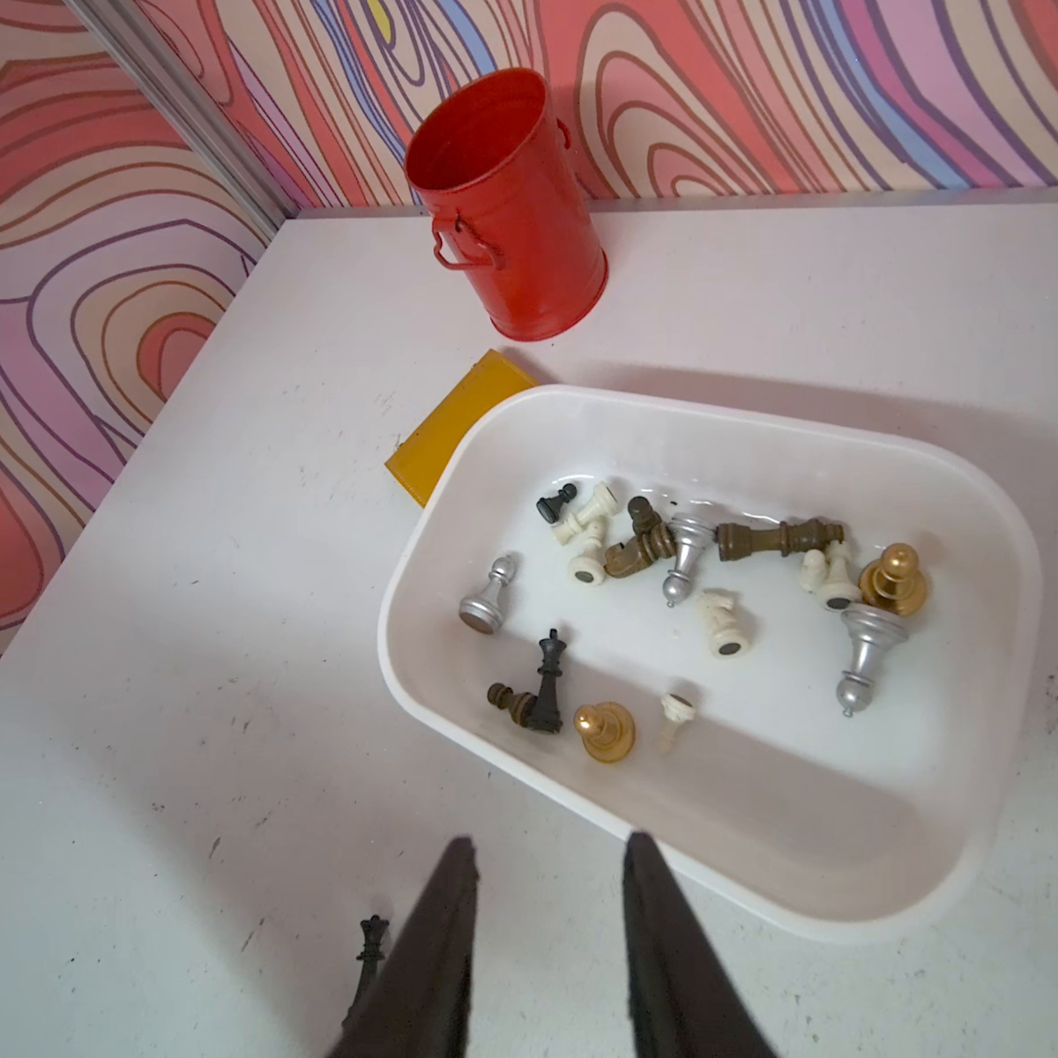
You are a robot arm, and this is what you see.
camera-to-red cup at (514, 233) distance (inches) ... 14.2
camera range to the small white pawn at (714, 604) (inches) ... 11.4
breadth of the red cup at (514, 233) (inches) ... 3.7
